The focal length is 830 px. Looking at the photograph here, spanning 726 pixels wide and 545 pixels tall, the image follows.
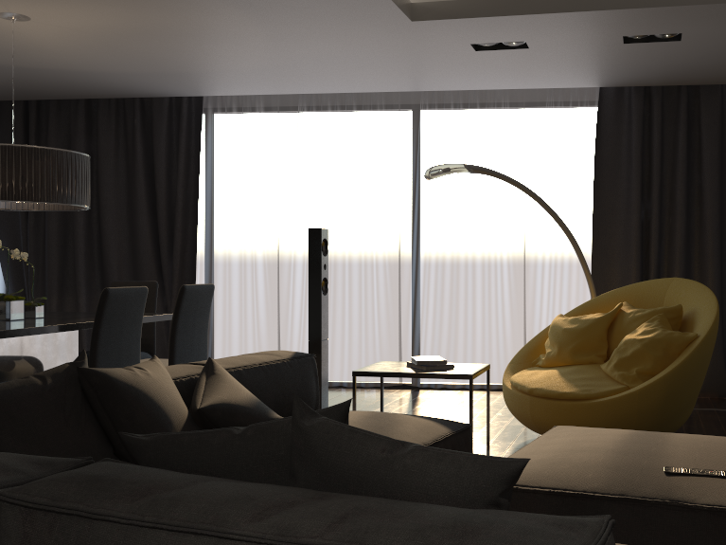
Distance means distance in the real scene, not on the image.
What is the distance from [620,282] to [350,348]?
241 centimetres

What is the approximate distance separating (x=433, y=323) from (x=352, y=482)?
5795 millimetres

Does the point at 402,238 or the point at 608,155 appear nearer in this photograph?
the point at 608,155

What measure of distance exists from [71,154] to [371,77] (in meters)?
2.33

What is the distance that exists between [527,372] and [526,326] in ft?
6.19

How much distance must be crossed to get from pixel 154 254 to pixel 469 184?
9.39 ft

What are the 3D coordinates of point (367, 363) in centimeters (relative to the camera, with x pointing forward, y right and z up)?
(738, 5, -80)

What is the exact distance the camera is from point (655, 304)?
17.1ft

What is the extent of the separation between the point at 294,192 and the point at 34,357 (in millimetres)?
3000

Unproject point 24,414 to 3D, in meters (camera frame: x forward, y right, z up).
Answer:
(2.48, -0.94, -0.40)

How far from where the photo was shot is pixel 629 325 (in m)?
4.95

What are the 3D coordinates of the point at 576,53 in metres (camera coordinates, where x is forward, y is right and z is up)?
(5.43, 1.43, 1.46)

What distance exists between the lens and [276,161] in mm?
7583

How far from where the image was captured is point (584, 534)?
120 cm

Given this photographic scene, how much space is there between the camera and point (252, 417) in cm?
304

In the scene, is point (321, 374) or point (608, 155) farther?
point (608, 155)

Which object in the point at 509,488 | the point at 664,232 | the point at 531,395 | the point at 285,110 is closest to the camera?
the point at 509,488

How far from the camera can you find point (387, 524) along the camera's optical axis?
1256 millimetres

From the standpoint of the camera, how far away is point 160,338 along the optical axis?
7.72 meters

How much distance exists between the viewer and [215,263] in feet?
25.3

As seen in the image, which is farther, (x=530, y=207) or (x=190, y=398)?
(x=530, y=207)

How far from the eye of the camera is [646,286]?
17.5 ft

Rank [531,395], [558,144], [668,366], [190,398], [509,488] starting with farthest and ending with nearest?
[558,144] > [531,395] > [668,366] > [190,398] > [509,488]
